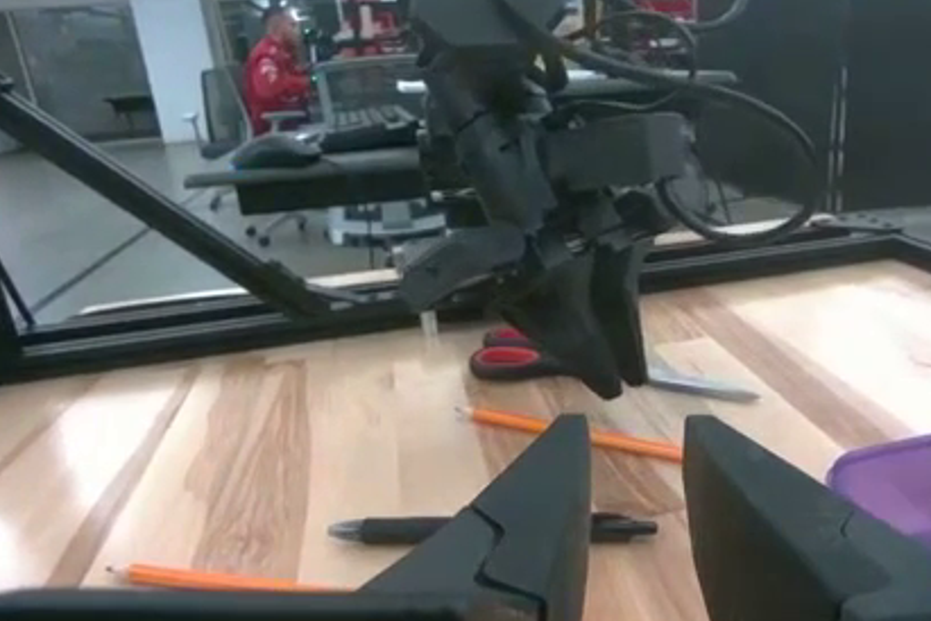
Input: Pulling the black pen at 612,526 to centre it in the picture: is the trailing edge its left or right side?
Output: right
Input: If the robot was trying to centre the orange pencil at 633,445, did its aim overshoot to the right?
Output: no
Input: Would a gripper starting at the right edge of the image have less or more risk of hitting the orange pencil at 633,445 than one at the left edge?
Output: more
